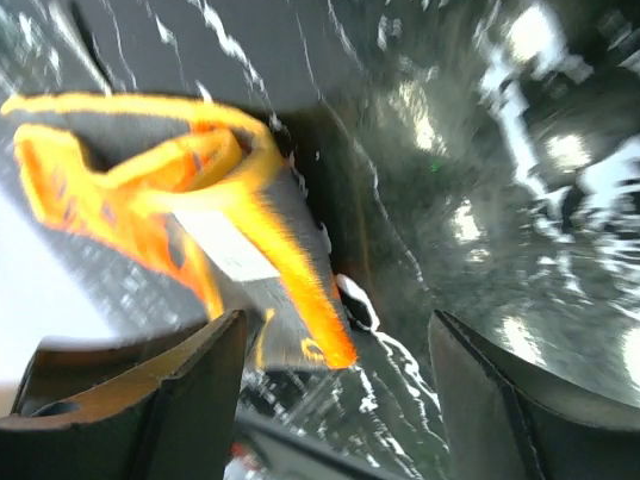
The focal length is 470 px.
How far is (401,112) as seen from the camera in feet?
0.498

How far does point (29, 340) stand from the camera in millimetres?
787

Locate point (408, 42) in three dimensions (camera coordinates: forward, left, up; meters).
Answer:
(0.136, -0.026, 0.057)

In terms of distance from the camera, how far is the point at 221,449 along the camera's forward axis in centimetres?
11.5

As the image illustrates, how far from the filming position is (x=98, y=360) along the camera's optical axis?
25.6cm

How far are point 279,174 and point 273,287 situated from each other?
6.0 cm

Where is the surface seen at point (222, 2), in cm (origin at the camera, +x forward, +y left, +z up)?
(18.0, 3.7, 8.9)

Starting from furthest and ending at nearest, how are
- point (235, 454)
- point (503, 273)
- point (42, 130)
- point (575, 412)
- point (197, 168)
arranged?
1. point (235, 454)
2. point (42, 130)
3. point (197, 168)
4. point (503, 273)
5. point (575, 412)

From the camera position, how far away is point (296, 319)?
240 millimetres

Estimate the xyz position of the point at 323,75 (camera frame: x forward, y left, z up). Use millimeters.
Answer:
(166, -1, 58)

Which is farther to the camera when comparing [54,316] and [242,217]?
[54,316]

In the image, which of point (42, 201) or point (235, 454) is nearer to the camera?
point (42, 201)

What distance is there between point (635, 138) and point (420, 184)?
69 millimetres

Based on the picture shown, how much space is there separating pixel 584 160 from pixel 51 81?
1.181 ft

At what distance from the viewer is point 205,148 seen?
235mm

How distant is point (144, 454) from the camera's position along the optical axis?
72 mm

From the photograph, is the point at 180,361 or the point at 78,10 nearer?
the point at 180,361

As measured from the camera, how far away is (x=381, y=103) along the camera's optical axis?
155mm

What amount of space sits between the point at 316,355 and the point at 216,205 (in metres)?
0.108

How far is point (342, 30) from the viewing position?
149 millimetres

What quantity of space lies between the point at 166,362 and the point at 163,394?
0.060ft

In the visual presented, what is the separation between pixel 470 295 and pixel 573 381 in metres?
0.048

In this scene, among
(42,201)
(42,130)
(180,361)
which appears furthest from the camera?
(42,201)
